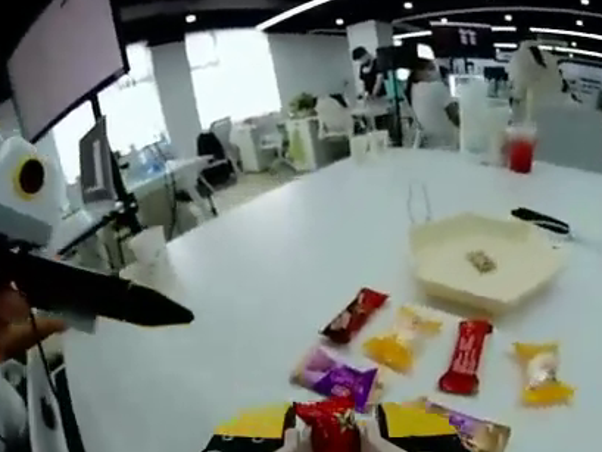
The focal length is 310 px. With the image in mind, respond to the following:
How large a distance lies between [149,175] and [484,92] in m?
2.11

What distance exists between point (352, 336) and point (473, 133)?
0.77 meters

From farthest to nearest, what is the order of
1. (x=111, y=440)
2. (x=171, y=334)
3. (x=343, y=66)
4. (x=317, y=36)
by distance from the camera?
(x=343, y=66), (x=317, y=36), (x=171, y=334), (x=111, y=440)

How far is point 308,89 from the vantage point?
5.99 m

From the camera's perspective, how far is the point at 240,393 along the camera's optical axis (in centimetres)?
26.9

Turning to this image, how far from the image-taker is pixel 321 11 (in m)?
5.00

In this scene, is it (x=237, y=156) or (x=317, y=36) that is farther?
(x=317, y=36)

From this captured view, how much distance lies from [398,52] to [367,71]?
3.121 ft

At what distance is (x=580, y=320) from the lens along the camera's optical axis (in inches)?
9.01

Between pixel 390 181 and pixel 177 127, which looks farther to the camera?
pixel 177 127

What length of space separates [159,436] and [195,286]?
0.28 m

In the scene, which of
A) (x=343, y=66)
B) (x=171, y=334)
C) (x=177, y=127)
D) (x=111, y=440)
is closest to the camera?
(x=111, y=440)

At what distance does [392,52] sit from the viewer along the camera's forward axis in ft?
11.15

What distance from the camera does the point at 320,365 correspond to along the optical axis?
26.4 centimetres

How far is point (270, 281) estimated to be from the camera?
1.467 ft

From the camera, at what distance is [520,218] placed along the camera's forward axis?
1.455 feet

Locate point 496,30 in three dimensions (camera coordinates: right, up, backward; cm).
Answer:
(392.8, 437.7, -470.5)

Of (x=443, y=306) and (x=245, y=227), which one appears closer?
(x=443, y=306)

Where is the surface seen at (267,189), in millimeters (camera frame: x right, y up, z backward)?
(-432, 469, -3936)

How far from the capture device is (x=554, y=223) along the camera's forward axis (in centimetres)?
39.6

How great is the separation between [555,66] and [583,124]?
742 mm

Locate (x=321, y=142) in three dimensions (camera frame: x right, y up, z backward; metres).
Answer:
(0.255, 1.116, -4.034)

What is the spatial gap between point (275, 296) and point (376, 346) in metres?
0.17
